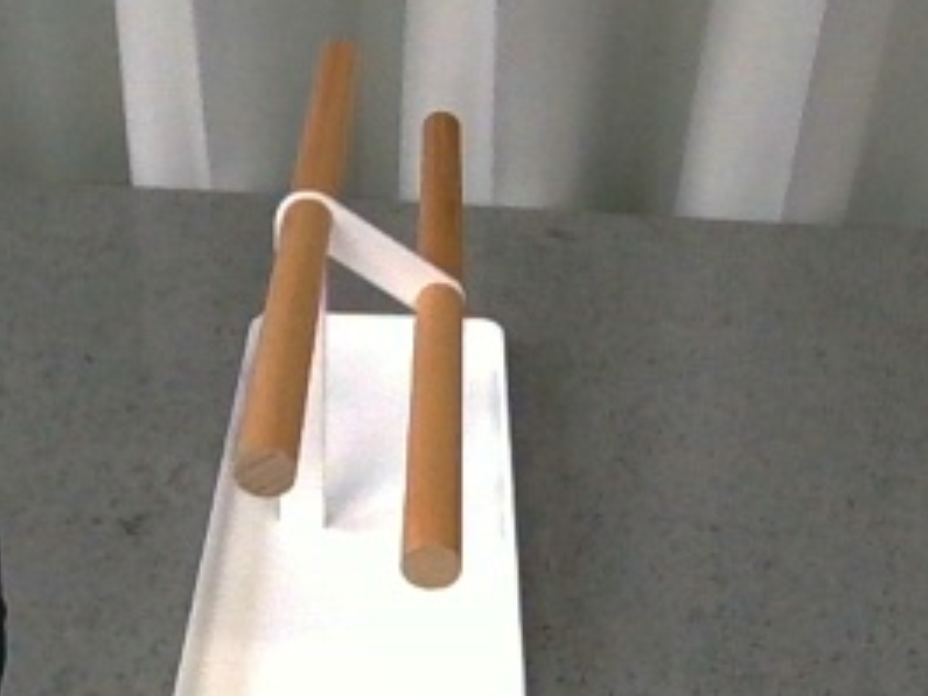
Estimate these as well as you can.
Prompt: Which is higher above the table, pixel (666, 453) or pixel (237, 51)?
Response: pixel (237, 51)

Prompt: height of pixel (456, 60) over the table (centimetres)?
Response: 8.6 centimeters

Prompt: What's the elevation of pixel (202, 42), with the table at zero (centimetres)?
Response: 9.0 centimeters

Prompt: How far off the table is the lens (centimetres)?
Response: 33.2 centimeters

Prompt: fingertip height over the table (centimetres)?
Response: 26.3 centimeters

